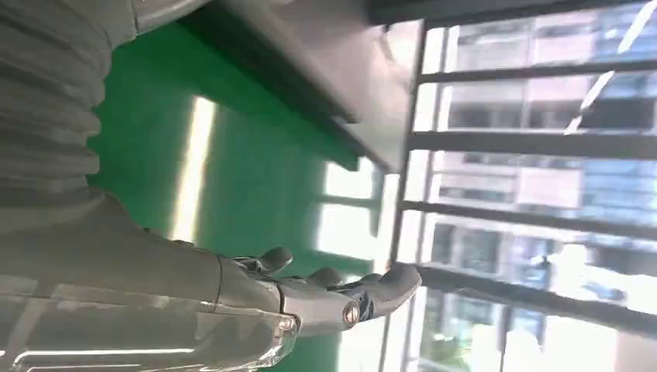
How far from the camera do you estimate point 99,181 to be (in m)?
0.273

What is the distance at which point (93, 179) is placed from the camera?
0.269 m

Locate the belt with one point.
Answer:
(233, 163)
